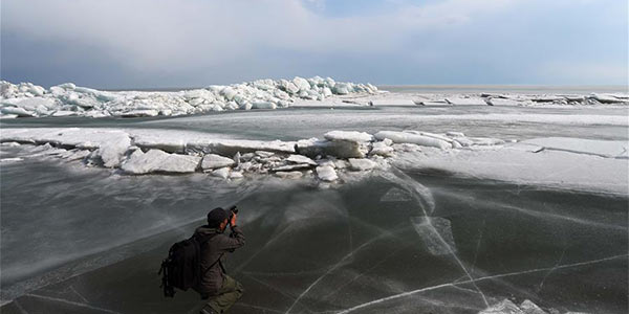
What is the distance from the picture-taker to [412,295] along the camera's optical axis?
295 centimetres

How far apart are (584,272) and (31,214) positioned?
24.2 feet

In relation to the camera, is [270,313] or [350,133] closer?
[270,313]

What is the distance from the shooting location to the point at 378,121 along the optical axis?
14.6 metres

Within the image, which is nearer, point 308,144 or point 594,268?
point 594,268

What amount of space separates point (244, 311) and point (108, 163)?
6.55 metres

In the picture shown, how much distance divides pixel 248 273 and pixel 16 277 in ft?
8.10

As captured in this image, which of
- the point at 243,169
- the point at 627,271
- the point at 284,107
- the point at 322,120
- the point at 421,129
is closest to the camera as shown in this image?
the point at 627,271

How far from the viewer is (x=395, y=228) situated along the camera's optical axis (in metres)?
4.33

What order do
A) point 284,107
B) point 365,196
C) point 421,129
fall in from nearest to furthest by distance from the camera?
point 365,196 → point 421,129 → point 284,107

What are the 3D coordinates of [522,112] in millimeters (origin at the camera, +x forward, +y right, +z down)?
(17641, 11000, -2355)

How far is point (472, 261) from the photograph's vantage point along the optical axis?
3.50 metres

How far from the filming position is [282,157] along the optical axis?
7426 millimetres

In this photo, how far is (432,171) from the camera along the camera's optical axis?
22.0 feet

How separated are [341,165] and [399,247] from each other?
11.0ft

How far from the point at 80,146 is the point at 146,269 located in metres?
7.51

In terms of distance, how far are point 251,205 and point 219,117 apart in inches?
548

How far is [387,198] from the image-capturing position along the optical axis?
5434mm

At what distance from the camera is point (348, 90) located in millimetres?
37125

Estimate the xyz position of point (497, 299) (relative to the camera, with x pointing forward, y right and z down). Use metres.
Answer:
(2.87, 1.57, 1.23)

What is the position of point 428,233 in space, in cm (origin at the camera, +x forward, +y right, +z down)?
(414, 141, 96)

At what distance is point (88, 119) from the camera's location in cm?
1947
